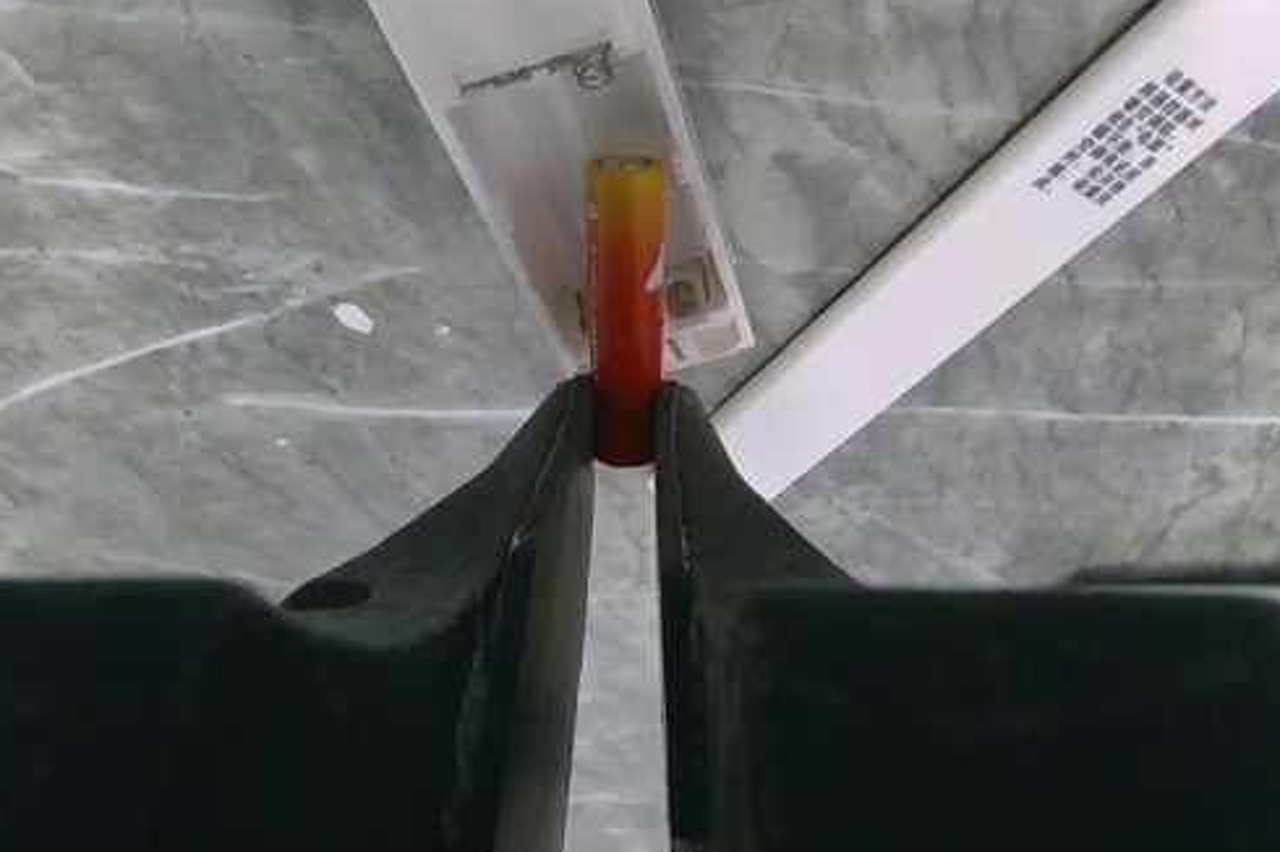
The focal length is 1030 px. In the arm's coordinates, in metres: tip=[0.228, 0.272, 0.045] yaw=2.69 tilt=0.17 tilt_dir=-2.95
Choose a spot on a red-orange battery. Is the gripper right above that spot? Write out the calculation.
Red-orange battery: pixel (625, 186)
Going straight down, the gripper lands at: (622, 407)
Gap right in the image ~ 0.003 m
Gap up in the image ~ 0.038 m
Image right, in the arm's axes = (cos(yaw), sin(yaw)) = (cos(2.69), sin(2.69)) = (-0.900, 0.436)
Image up, in the arm's axes = (-sin(yaw), cos(yaw)) = (-0.436, -0.900)
Move = gap right * image right + gap up * image up = 0.003 * (-0.900, 0.436) + 0.038 * (-0.436, -0.900) = (-0.019, -0.033) m
Goal = tip + move = (0.228, 0.272) + (-0.019, -0.033) = (0.209, 0.239) m
Length of the move = sqrt((-0.019)**2 + (-0.033)**2) = 0.038 m
Lined up (within 0.02 m)? 0.038 >= 0.02, so no
